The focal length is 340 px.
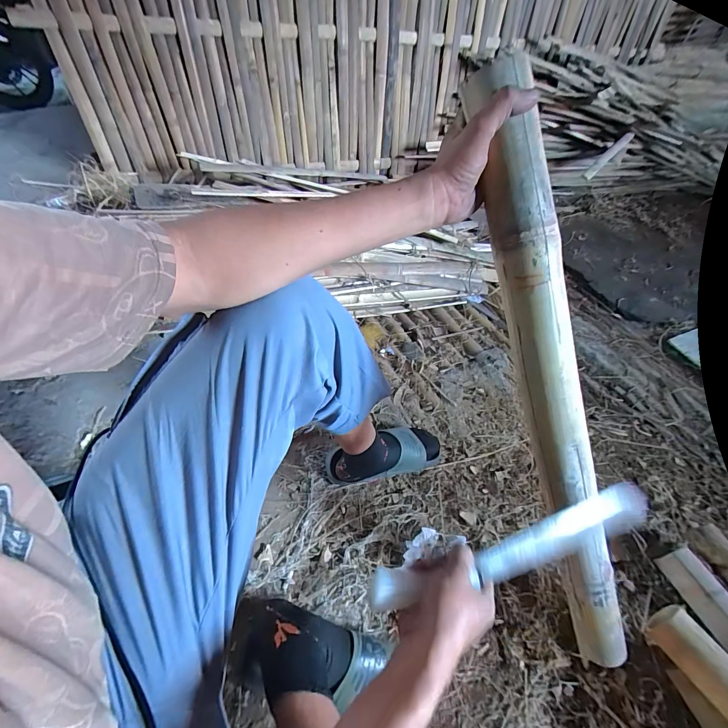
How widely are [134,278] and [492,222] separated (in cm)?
36.2

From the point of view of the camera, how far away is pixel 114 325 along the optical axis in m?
0.290

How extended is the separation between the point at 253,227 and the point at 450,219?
215 mm

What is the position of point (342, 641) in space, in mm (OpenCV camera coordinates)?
(-34, 423, 525)

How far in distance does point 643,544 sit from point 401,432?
581 millimetres

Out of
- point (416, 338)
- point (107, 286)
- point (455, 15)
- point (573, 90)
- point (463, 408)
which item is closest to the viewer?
point (107, 286)

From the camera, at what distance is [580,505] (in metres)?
0.475

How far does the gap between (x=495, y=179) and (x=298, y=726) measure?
2.174 feet

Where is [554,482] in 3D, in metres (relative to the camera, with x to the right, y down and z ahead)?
(0.254, 0.158, 0.458)

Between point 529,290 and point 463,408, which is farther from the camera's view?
point 463,408

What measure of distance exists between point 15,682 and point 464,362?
3.502 ft

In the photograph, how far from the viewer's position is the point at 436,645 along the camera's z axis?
311mm

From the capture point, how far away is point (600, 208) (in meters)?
1.961

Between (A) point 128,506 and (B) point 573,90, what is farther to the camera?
(B) point 573,90

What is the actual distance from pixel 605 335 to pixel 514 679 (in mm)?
1163

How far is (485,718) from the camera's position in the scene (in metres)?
0.534

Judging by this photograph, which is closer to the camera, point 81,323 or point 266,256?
point 81,323

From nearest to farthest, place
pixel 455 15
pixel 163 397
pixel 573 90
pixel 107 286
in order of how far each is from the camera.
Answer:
1. pixel 107 286
2. pixel 163 397
3. pixel 455 15
4. pixel 573 90

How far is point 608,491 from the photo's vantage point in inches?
19.62

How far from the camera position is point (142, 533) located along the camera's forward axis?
343 mm

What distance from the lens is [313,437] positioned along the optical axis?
0.885m

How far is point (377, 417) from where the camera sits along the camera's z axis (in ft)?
3.121

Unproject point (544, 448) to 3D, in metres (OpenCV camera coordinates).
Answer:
(0.239, 0.112, 0.455)
